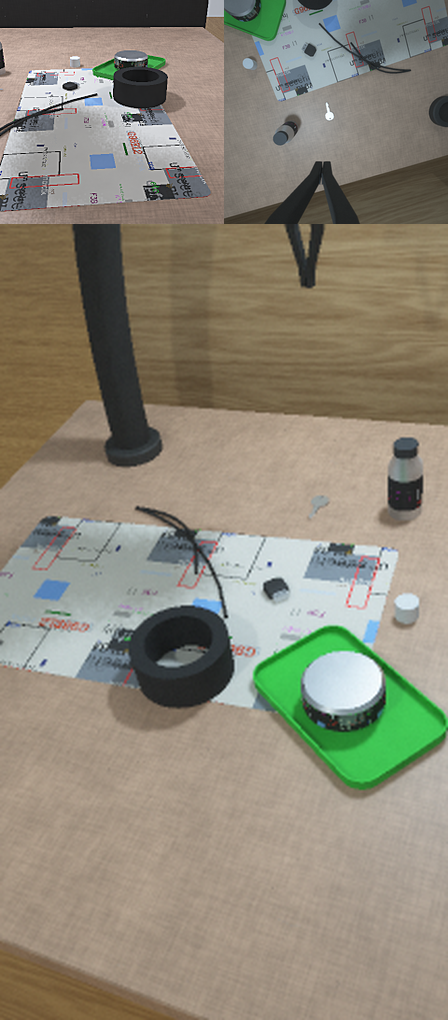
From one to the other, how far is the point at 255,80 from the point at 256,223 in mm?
518

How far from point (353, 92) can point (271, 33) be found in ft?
0.871

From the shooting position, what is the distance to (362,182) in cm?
60.8

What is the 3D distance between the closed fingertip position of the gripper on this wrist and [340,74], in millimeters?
318

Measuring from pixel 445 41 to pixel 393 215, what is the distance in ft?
1.689

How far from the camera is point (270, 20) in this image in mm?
382

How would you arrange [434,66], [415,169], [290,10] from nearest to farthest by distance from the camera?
[290,10]
[434,66]
[415,169]

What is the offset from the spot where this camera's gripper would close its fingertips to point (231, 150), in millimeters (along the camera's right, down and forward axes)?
(-287, 63, 293)

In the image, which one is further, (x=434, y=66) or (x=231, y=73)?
(x=434, y=66)

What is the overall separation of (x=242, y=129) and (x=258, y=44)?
0.775ft

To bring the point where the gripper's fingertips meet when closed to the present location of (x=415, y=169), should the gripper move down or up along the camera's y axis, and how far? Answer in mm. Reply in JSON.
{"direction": "down", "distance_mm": 181}

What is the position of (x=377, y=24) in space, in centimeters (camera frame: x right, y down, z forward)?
(11.2, -23.4, 39.9)

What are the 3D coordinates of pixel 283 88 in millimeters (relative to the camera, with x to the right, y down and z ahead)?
(-145, -65, 410)

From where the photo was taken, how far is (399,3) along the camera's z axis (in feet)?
1.296

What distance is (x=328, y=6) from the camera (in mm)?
387

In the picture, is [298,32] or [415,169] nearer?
[298,32]

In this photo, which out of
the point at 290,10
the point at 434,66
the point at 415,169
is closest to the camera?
the point at 290,10

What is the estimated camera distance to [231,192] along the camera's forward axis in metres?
0.445

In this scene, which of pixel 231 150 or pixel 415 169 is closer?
pixel 231 150

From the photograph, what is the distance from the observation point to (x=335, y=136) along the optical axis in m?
0.437

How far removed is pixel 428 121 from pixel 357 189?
0.357 meters

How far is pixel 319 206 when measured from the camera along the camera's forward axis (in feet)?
1.776

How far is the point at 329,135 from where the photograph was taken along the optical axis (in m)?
0.436

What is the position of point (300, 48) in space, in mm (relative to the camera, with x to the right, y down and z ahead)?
(-93, -170, 398)

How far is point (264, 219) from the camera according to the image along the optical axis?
551mm

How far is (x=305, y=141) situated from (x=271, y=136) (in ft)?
0.316

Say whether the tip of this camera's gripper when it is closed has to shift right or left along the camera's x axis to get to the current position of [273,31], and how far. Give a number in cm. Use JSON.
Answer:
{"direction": "left", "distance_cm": 15.0}
